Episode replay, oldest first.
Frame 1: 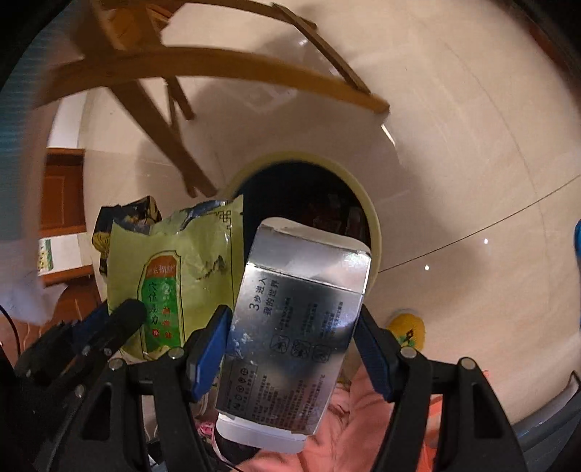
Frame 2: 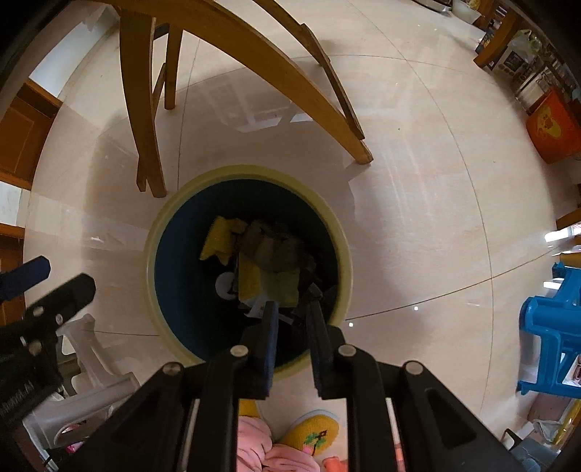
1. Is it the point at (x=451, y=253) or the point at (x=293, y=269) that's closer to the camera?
point at (x=293, y=269)
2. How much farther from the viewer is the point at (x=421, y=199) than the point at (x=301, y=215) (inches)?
6.7
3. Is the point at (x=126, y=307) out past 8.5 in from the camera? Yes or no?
yes
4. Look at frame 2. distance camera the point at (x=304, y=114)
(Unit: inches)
19.1
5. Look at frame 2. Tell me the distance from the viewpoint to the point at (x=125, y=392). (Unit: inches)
15.5
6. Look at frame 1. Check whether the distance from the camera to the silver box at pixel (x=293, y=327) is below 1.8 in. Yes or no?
no
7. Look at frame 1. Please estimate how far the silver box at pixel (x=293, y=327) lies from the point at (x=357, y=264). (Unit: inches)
1.7
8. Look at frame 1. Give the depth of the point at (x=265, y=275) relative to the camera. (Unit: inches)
4.2
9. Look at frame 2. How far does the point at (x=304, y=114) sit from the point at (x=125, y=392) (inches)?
35.4
